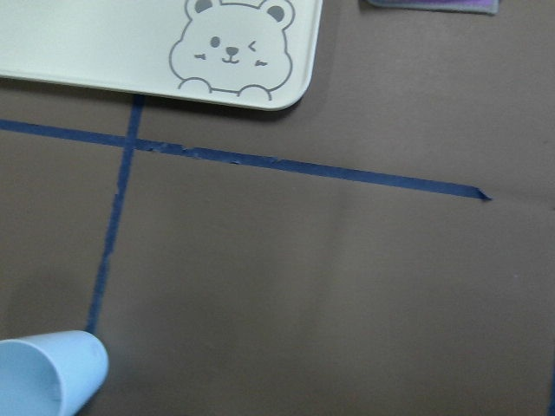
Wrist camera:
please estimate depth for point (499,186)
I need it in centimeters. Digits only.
34.7
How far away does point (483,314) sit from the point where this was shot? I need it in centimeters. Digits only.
33.8
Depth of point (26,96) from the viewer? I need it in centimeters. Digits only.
37.5
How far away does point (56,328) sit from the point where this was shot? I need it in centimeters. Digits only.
35.3
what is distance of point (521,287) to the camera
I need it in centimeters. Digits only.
33.9
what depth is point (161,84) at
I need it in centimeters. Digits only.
36.7
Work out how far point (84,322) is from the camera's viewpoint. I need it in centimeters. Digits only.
35.2
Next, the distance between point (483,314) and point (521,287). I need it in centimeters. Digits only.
4.0
